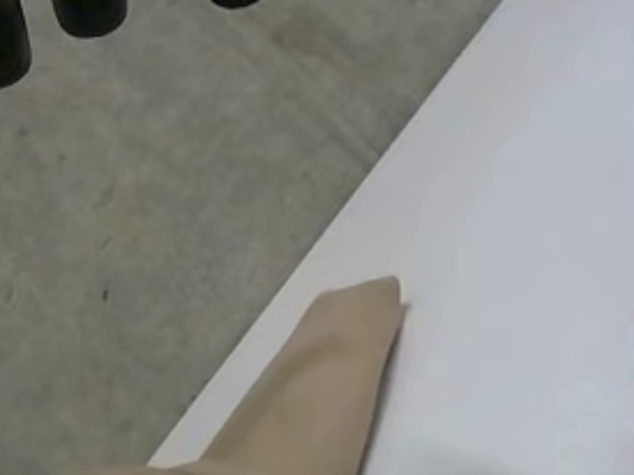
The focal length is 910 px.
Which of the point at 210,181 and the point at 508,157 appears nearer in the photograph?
the point at 508,157

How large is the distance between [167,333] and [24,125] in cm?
17.4

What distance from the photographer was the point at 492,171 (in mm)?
514

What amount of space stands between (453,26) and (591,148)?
1.038 ft

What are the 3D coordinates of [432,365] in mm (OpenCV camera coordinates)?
(52, 59, 411)

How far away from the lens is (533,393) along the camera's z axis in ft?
1.117

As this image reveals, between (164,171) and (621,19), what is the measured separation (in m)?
0.311

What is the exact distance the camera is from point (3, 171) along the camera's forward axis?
23.94 inches

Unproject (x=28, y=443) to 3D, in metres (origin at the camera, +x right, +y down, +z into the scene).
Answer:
(-0.203, 0.145, 0.614)

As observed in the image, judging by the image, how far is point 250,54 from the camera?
0.673 metres

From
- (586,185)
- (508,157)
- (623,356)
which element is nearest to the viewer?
(623,356)

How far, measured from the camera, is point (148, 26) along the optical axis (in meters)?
0.646

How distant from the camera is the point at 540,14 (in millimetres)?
646

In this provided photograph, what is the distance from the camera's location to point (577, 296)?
0.363m

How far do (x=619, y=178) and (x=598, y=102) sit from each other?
0.080m

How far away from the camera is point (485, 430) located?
346 mm

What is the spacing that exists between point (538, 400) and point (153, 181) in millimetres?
383

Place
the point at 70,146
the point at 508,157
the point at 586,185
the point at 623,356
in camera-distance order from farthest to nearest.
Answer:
the point at 70,146
the point at 508,157
the point at 586,185
the point at 623,356

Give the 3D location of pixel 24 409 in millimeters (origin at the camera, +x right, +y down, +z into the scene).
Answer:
(-205, 120, 613)

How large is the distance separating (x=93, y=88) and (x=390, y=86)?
0.743ft

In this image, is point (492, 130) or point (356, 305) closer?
point (356, 305)

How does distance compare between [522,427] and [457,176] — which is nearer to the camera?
[522,427]

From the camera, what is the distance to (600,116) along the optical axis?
0.458 m
